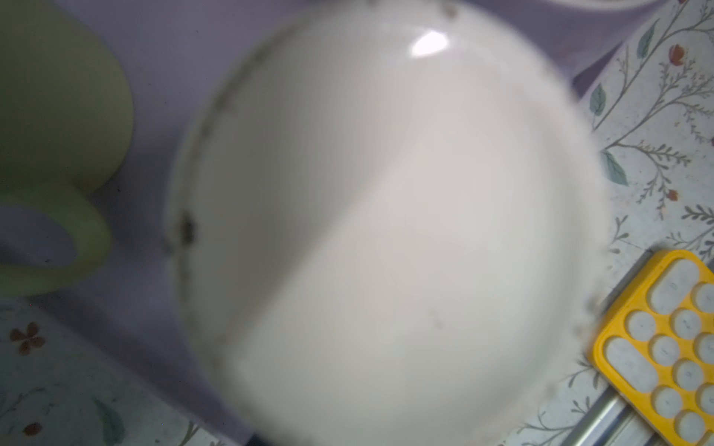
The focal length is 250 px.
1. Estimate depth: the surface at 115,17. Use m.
0.11
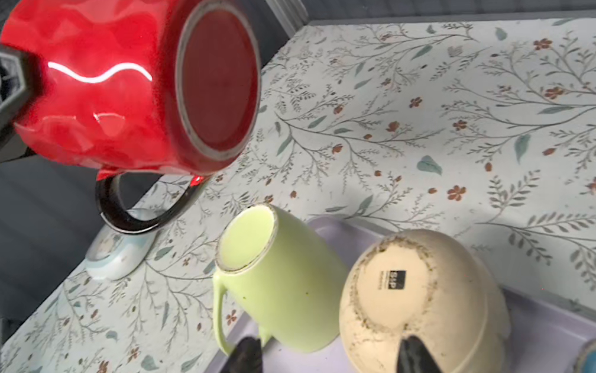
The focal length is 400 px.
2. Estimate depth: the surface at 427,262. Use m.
0.23
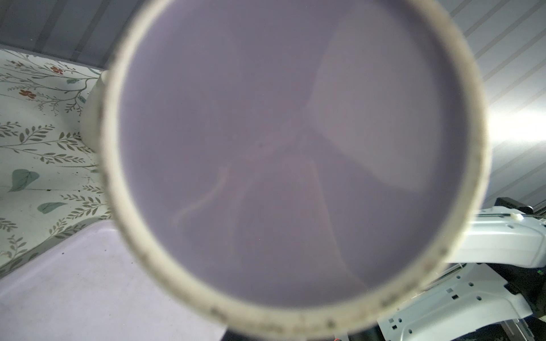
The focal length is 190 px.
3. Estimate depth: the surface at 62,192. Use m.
0.23
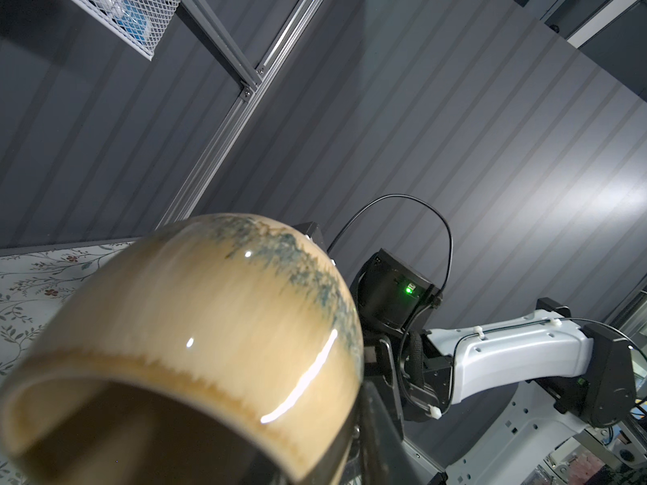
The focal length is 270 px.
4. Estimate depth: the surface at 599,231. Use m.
0.62
